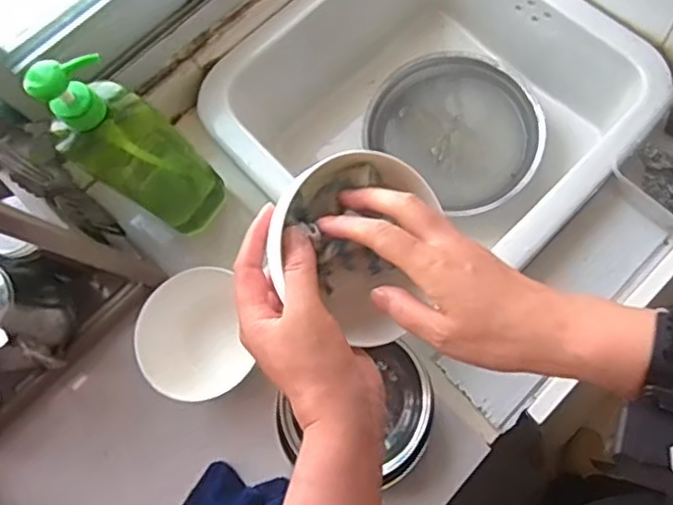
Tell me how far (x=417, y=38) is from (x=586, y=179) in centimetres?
40.4

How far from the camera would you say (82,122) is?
0.55 meters

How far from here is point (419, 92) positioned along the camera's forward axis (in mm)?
879

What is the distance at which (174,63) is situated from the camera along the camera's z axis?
753mm

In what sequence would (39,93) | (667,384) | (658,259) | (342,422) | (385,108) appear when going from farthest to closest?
(385,108) > (658,259) > (39,93) > (342,422) > (667,384)

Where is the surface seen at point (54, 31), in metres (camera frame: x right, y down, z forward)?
(-0.279, -0.224, 0.648)

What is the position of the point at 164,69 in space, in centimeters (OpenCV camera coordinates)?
(-19.9, -21.7, 74.9)

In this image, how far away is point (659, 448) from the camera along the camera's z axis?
303 millimetres

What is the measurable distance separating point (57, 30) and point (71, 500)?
1.578 ft

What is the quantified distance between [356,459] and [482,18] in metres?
0.72

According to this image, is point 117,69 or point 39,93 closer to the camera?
point 39,93

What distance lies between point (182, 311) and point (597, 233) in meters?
0.47

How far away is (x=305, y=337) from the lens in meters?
0.38

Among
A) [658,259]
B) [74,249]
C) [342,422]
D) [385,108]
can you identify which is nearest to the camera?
[342,422]

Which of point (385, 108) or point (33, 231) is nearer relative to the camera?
point (33, 231)

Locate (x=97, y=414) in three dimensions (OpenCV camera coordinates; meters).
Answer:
(-0.248, 0.167, 0.737)

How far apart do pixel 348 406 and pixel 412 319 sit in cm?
6.1

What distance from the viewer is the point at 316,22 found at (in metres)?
0.89

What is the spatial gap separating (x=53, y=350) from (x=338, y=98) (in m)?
0.49

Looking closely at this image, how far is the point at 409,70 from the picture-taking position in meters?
0.87

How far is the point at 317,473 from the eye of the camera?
1.179 ft

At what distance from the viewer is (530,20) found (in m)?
0.79

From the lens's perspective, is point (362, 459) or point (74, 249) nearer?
point (362, 459)
